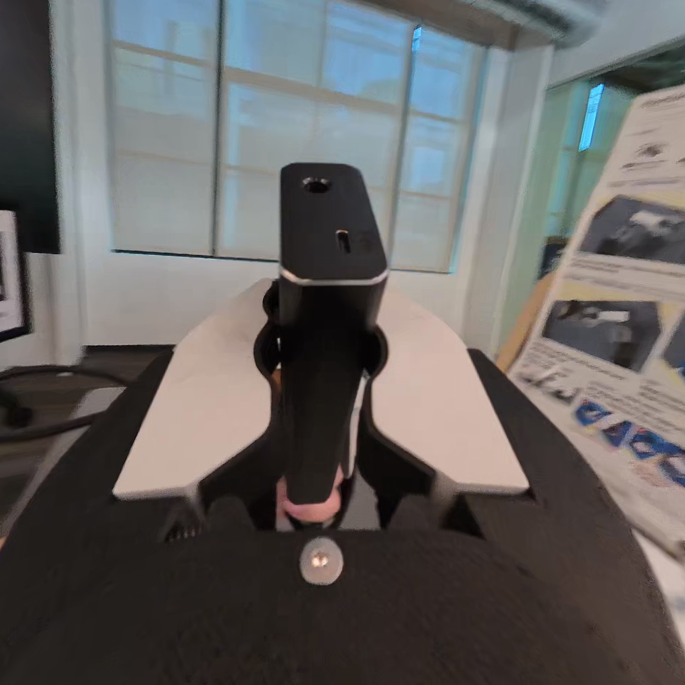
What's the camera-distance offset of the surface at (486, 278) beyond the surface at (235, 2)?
About 1.20 metres
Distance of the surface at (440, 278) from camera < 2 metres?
No
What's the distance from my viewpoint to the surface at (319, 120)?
About 2.78 metres
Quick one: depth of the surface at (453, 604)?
About 0.05 metres
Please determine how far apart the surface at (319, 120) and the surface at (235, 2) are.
About 0.95 metres
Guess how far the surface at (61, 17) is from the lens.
About 1.87 metres
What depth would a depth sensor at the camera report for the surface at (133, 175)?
About 2.46 metres
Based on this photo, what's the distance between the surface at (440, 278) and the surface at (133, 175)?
About 2.74 metres
